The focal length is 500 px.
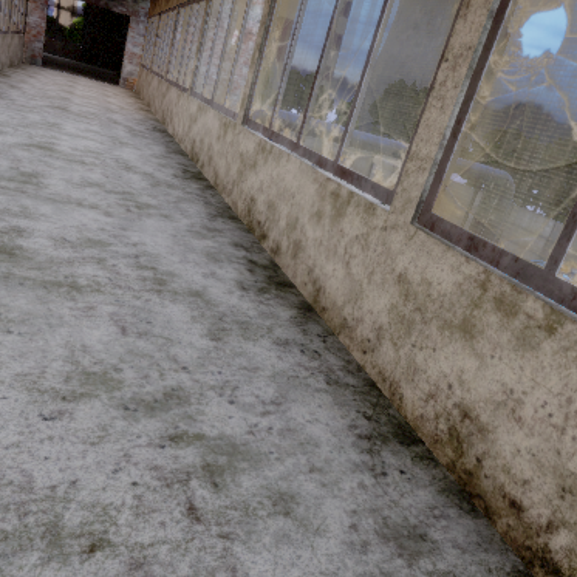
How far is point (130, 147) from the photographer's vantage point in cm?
664

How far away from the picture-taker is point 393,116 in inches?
1470

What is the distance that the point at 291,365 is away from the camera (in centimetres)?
249

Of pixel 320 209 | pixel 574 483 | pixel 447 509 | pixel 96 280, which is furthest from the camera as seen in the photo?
pixel 320 209

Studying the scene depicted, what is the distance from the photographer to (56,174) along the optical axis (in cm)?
445

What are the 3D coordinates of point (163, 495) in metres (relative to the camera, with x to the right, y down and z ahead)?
(-0.39, 0.63, 1.55)

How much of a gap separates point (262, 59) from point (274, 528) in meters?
4.45

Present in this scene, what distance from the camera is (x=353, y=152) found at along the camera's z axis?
1642 inches

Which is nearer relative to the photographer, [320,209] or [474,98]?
[474,98]

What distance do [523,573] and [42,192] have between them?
12.7 feet

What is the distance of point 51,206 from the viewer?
3.62m

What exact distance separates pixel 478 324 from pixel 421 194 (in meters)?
0.72

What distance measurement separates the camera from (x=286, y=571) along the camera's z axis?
1440mm

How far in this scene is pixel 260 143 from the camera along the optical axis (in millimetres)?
4502

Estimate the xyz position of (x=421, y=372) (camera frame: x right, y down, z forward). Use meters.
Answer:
(0.59, 0.37, 2.27)

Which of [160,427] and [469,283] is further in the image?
[469,283]

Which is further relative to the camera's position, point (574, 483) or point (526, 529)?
point (526, 529)

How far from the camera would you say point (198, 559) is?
1391 millimetres

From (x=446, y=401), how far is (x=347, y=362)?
67 cm

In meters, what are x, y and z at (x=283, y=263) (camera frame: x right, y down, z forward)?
(-0.04, -0.20, 3.75)

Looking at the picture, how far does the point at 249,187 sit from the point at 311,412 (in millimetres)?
2913

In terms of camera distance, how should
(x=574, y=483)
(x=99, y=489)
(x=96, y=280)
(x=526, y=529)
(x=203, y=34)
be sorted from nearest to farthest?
(x=99, y=489) < (x=574, y=483) < (x=526, y=529) < (x=96, y=280) < (x=203, y=34)

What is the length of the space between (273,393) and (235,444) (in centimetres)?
41
